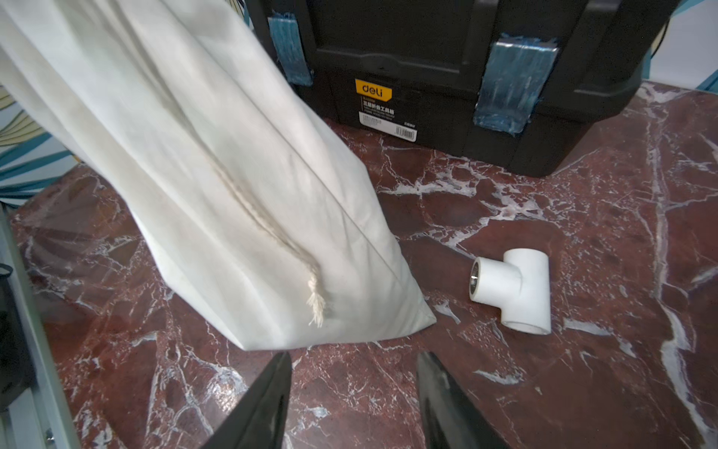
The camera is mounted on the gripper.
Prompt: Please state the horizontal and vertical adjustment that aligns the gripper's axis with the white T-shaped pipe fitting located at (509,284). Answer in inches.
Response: 5.1 in right; 2.0 in down

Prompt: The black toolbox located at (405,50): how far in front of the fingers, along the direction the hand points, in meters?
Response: About 0.233 m

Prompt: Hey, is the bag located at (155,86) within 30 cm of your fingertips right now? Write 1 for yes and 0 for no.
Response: 1

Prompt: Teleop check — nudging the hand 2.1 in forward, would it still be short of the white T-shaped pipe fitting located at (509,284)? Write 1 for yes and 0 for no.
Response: 1

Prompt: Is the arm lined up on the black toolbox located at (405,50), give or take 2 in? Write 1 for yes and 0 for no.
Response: 0

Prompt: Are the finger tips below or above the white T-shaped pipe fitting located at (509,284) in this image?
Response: Below

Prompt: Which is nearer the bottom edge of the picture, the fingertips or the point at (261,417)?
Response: The point at (261,417)

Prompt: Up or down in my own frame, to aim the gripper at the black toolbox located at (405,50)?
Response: Up

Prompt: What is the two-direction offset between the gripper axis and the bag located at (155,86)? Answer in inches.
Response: 2.8 in left; 3.5 in up

